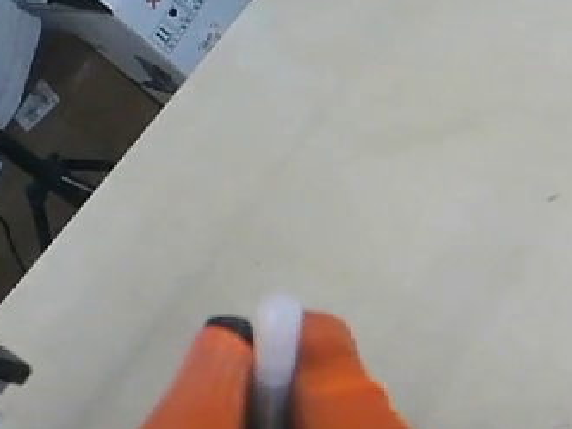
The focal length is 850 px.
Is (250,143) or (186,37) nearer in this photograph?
(250,143)

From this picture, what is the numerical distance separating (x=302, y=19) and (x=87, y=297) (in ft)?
1.068

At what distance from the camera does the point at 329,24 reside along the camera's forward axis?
2.507 ft

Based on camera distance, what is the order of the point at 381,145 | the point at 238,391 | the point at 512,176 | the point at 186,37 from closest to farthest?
the point at 238,391 → the point at 512,176 → the point at 381,145 → the point at 186,37

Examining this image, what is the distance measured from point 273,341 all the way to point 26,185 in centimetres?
143.5

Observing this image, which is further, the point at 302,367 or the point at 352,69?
the point at 352,69

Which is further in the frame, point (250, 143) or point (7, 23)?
point (7, 23)

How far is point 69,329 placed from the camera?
0.743 meters

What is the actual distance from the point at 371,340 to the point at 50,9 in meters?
1.154

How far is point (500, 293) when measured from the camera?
0.468 m

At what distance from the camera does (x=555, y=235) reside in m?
0.467

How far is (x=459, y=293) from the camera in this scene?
486 millimetres

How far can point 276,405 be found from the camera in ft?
0.325

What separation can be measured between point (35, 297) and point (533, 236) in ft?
1.690

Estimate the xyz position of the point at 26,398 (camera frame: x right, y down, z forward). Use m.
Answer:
(-0.216, 0.152, 0.720)

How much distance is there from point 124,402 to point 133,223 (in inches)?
7.85

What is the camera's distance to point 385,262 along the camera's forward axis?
21.24 inches

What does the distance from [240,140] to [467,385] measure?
36.1 centimetres

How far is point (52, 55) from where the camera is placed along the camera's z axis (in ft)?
5.065

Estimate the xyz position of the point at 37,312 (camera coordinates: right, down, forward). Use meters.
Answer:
(-0.232, 0.091, 0.799)

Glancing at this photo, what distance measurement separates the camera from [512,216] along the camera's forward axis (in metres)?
0.495

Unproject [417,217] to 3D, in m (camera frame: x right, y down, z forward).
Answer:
(0.084, 0.002, 0.544)

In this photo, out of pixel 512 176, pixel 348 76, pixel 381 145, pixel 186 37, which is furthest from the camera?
pixel 186 37
